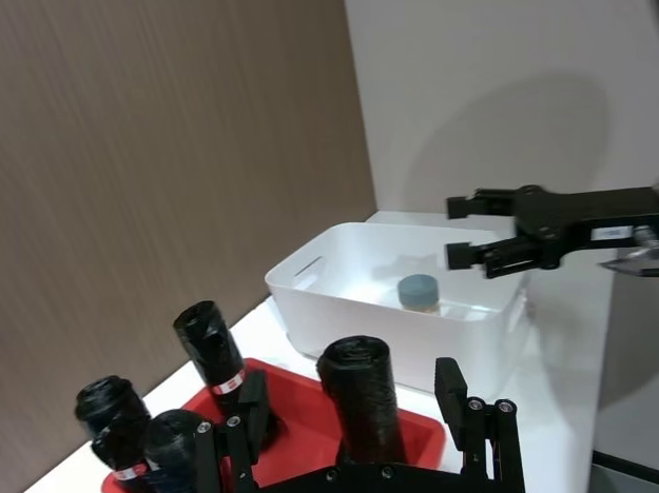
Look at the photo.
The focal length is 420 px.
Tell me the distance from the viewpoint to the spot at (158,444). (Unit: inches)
9.5 in
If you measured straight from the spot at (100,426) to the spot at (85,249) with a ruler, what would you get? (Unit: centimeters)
24.3 cm
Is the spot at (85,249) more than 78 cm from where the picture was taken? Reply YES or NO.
NO
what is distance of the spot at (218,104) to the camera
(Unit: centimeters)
60.3 cm
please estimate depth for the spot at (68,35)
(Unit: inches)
17.2 in
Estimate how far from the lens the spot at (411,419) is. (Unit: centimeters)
34.5 cm
